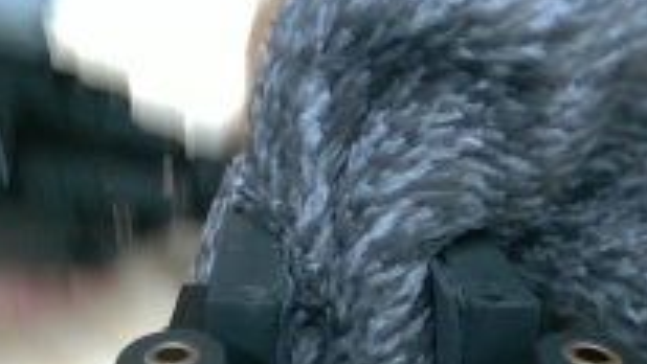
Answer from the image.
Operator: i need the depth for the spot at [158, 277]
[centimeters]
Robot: approx. 24 centimeters
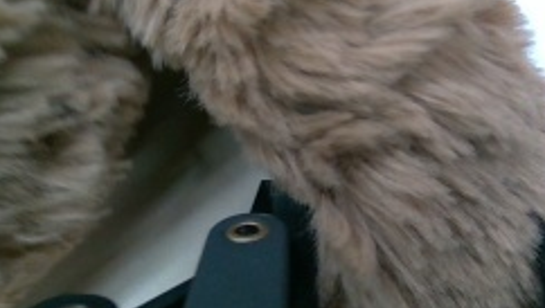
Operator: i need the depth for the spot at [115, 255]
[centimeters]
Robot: approx. 12 centimeters
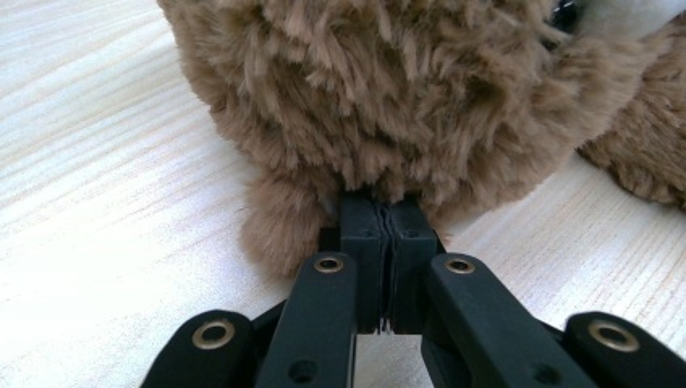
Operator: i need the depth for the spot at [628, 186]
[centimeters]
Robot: approx. 14 centimeters
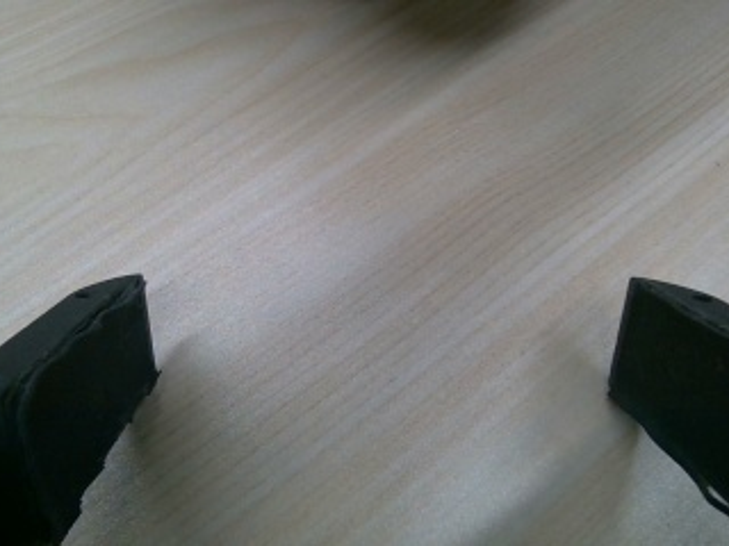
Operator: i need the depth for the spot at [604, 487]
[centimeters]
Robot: approx. 9 centimeters
